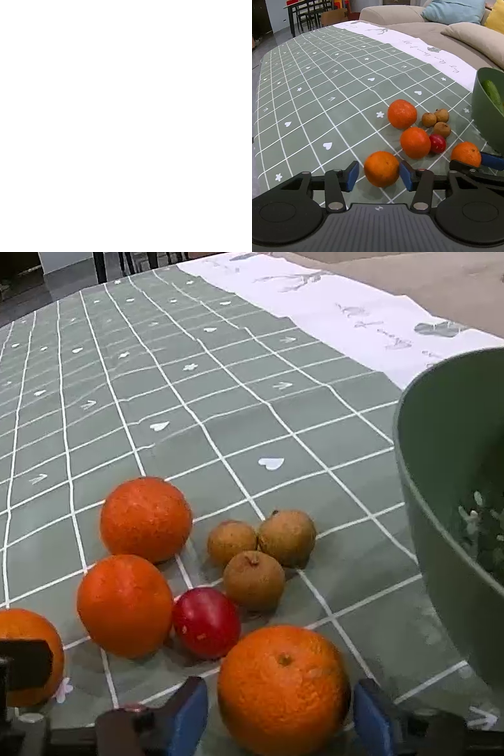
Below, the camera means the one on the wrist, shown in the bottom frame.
What gripper opening do I need for the small red fruit at pixel (206, 622), in inches?
1.1in
Depth estimate for the small red fruit at pixel (206, 622), please. I need it in inches.
7.2in
Please compute the straight-line distance between the small red fruit at pixel (206, 622) and the green bowl at pixel (436, 527). I need it in inches.
3.9in
